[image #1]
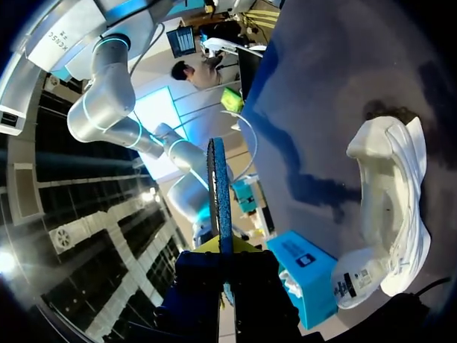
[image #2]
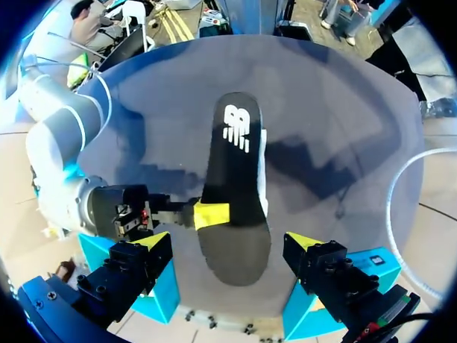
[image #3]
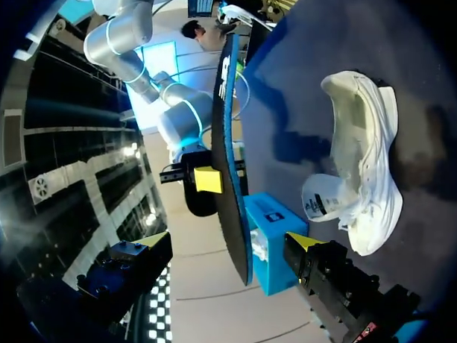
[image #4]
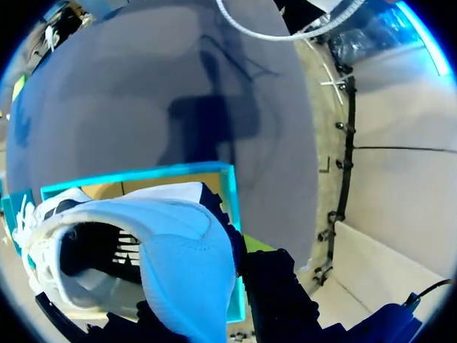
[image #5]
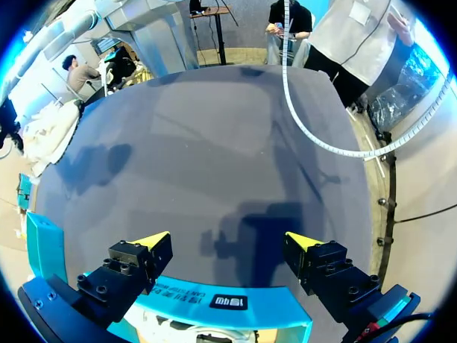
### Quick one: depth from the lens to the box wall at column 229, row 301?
0.19 metres.

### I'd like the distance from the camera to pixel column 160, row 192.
0.33 metres.

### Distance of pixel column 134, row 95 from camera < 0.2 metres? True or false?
False.

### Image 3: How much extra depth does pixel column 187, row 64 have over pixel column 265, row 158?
0.92 metres.

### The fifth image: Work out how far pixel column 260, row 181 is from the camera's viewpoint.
0.32 metres.

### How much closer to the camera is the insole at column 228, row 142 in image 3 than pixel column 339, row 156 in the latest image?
0.21 metres.

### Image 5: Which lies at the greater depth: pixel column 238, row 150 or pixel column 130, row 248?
Pixel column 238, row 150.

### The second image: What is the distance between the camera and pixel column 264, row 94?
0.35 metres.

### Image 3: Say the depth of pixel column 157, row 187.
2.41 metres.

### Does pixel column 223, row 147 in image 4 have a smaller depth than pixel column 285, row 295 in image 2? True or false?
True.

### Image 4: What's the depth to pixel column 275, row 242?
0.34 metres.

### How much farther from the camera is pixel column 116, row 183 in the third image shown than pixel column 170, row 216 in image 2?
4.86 metres.

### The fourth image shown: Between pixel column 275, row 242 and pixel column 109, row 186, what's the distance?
0.40 metres.

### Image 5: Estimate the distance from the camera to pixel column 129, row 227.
0.31 metres.

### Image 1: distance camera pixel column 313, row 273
0.33 metres.

